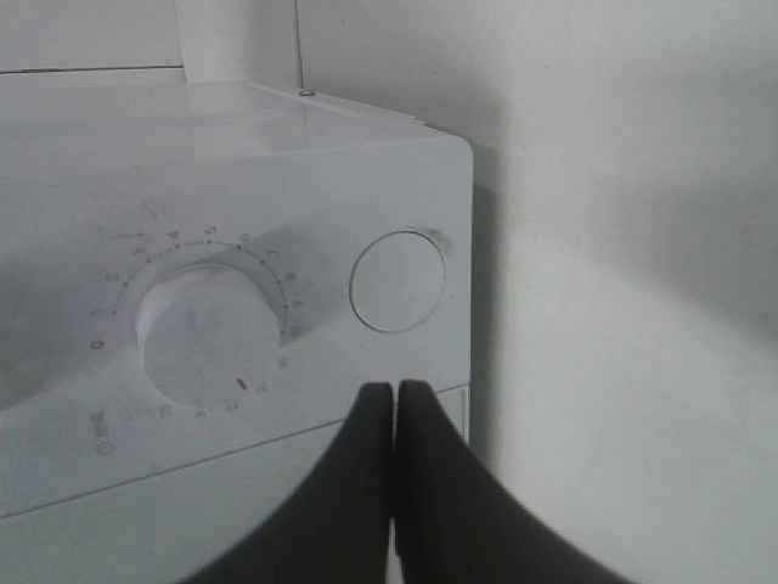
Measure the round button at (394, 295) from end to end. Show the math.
True size ≈ 3.6 cm
Edges: (387, 333), (408, 231)
Size in the image = √((408 - 387)² + (333 - 231)²) = 104 px
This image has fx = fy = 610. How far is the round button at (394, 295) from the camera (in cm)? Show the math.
Distance from the camera = focal length × true size / size in the image = 610 × 3.6 / 104 = 21.1 cm
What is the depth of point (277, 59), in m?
0.461
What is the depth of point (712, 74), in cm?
13.3
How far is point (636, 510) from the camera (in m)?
0.178
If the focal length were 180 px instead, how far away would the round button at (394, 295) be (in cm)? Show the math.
Distance from the camera = focal length × true size / size in the image = 180 × 3.6 / 104 = 6.2 cm
